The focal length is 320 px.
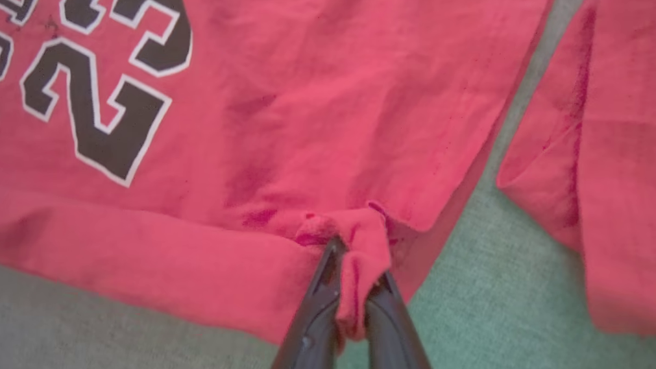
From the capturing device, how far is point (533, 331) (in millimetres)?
111

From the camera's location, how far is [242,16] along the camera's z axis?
146 millimetres

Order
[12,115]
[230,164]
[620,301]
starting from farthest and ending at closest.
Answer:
[12,115]
[230,164]
[620,301]

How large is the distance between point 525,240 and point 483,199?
2.3 cm

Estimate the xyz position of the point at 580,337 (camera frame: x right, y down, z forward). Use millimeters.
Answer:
(95, 57, 107)

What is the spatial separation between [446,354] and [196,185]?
0.398 feet

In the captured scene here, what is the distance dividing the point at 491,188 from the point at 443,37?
6.4 centimetres

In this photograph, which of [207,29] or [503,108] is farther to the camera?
[207,29]

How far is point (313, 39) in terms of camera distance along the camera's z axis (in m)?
0.139

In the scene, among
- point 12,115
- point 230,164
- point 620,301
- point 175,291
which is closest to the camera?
point 620,301

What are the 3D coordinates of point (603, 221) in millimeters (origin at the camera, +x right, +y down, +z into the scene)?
(88, 11, 94)

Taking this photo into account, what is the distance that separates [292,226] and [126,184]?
7.8cm

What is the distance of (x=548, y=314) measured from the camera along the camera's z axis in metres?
0.111

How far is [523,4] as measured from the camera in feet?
0.430

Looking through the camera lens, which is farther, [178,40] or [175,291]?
[178,40]

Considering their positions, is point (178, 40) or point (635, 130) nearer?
point (635, 130)

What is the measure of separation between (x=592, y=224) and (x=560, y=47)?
0.246ft

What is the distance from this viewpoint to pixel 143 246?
4.59 inches

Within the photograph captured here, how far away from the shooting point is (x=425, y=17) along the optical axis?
0.446 ft

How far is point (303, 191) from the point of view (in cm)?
12.9

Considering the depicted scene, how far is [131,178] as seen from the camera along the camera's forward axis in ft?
0.476

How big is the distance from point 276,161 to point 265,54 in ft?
0.148

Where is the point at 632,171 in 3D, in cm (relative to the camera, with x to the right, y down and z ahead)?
(10.1, -0.5, 9.9)
